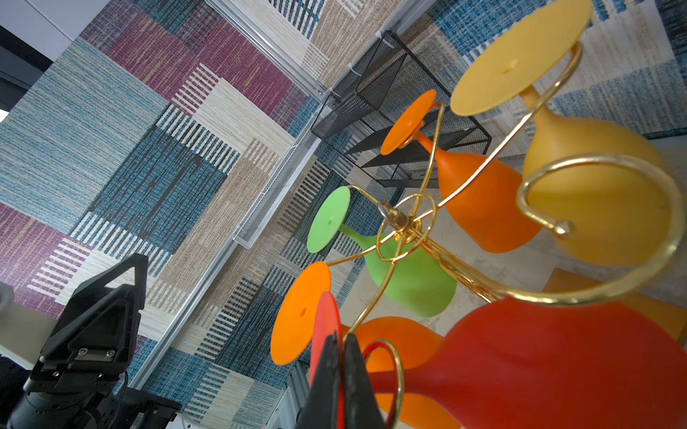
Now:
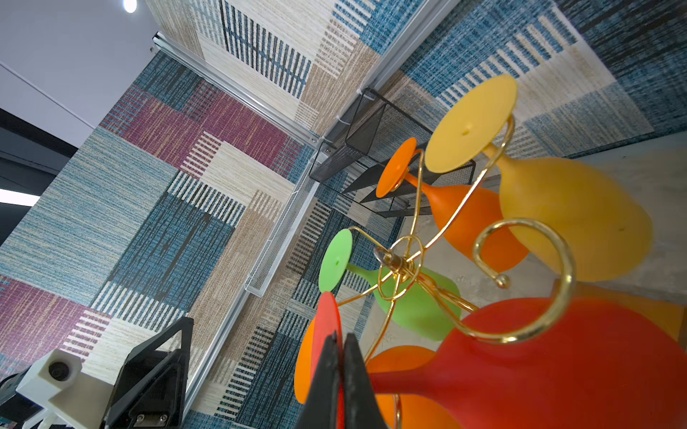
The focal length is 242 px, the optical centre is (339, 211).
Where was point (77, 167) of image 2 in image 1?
[54, 81]
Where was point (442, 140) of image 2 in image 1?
[475, 80]
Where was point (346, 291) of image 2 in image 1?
[335, 255]
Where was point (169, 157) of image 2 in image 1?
[160, 86]
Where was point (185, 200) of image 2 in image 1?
[175, 137]
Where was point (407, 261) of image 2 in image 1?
[414, 220]
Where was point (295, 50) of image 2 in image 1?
out of view
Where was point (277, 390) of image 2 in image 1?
[257, 340]
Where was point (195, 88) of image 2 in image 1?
[193, 9]
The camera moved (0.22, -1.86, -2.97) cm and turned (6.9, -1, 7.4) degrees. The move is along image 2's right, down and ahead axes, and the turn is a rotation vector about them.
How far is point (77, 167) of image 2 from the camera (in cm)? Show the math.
Match in image 1: (54, 81)
Lens distortion: small, but non-square pixels can throw off triangulation
Depth by eye ≈ 62.9 cm
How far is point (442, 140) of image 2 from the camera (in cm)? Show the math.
Match in image 1: (475, 80)
Lens distortion: small, but non-square pixels can throw off triangulation
Depth by eye ≈ 19.8 cm
